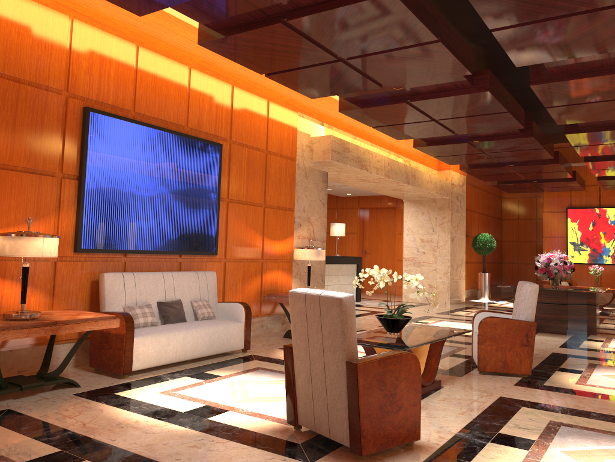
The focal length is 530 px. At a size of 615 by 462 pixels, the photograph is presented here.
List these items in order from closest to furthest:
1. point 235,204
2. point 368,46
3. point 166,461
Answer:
1. point 166,461
2. point 368,46
3. point 235,204

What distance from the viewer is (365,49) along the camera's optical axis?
541 cm

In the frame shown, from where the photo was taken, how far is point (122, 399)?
4196 millimetres

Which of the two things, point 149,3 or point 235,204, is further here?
point 235,204

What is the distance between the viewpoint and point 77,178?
5.30 meters

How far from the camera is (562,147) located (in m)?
14.0

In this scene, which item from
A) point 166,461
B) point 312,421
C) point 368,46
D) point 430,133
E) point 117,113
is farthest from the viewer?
point 430,133

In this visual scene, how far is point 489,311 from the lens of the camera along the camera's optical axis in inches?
241

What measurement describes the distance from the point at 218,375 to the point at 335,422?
2165 millimetres

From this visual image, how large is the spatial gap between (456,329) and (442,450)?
205 cm

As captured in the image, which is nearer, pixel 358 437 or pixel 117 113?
pixel 358 437

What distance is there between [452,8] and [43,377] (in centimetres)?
579

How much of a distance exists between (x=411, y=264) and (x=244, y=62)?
9.66 meters

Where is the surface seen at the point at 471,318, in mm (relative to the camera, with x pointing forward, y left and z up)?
(10650, -3275, -2175)

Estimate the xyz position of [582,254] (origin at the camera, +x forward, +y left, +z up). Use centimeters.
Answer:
(1627, -840, -138)

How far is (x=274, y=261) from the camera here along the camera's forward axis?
26.2 ft

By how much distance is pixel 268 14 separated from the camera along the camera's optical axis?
16.1 feet

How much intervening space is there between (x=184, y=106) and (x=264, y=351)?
10.2 ft

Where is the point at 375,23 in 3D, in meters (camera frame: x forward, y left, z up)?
(4.82, -0.61, 1.68)

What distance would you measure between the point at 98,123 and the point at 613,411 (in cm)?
537

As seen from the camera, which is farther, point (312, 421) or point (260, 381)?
point (260, 381)

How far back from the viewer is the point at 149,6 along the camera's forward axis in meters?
4.63

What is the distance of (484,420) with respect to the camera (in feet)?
13.0
